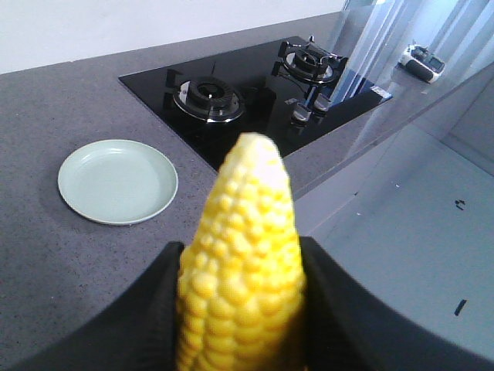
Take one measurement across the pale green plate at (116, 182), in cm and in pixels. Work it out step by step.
Physical span ~ 19.6 cm
Edge pixels: (57, 182), (177, 182)
Apparent span = 177 - 57 = 120 px
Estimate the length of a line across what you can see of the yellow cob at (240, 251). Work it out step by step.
Physical span ~ 3.3 cm
Edge pixels: (182, 251), (300, 251)
Apparent span = 300 - 182 = 118 px
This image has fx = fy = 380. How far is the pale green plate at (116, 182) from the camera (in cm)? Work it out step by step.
Depth = focal length * physical span / apparent span = 380 * 19.6 / 120 = 62.1 cm
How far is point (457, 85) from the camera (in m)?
1.434
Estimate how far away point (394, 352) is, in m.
0.065
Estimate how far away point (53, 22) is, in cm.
83.6
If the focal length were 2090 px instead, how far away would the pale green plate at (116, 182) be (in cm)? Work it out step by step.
Depth = focal length * physical span / apparent span = 2090 * 19.6 / 120 = 341.4 cm
